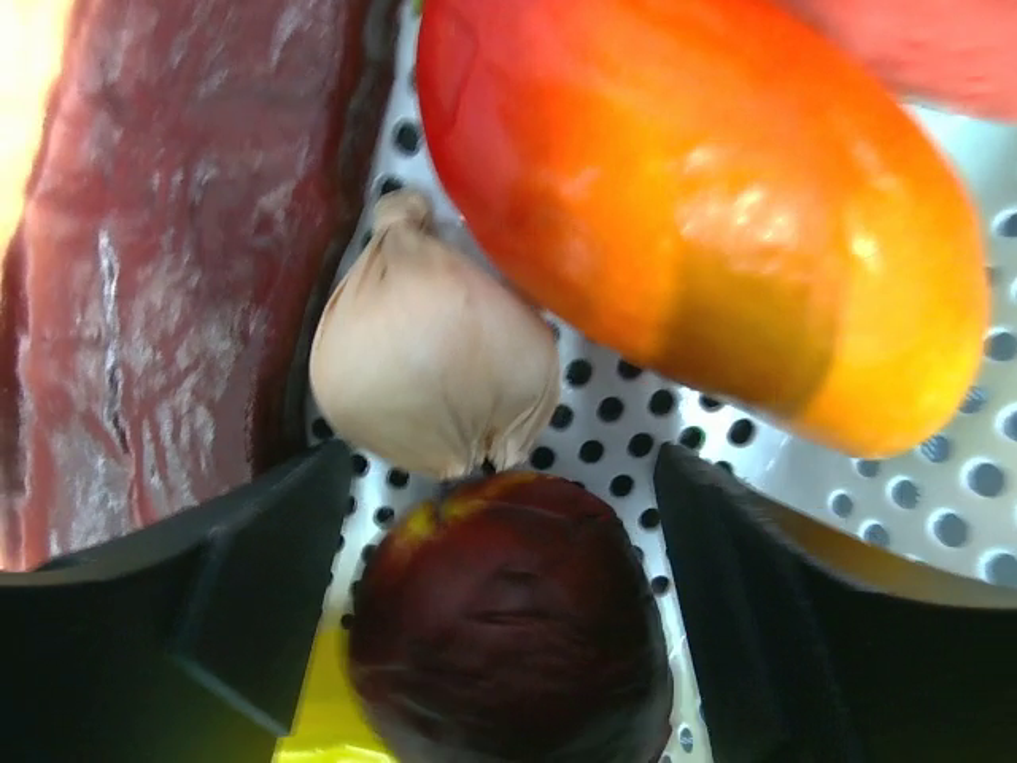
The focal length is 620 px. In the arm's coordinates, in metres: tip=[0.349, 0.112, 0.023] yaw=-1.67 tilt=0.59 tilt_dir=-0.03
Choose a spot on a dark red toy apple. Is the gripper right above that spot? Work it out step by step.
Dark red toy apple: pixel (506, 635)
Spot straight below the gripper: (499, 455)
Error right in the image ≈ 0.003 m
Error up in the image ≈ -0.014 m
Image right, in the arm's axes = (cos(yaw), sin(yaw)) = (cos(-1.67), sin(-1.67)) = (-0.099, -0.995)
Image up, in the arm's axes = (-sin(yaw), cos(yaw)) = (0.995, -0.099)
Move = error right × image right + error up × image up = 0.003 × (-0.099, -0.995) + (-0.014) × (0.995, -0.099) = (-0.014, -0.002) m
New position = tip + move = (0.349, 0.112) + (-0.014, -0.002) = (0.335, 0.110) m
Length of the move = √((-0.014)² + (-0.002)²) = 0.014 m
Lined up (within 0.02 m)? 0.014 < 0.02, so yes
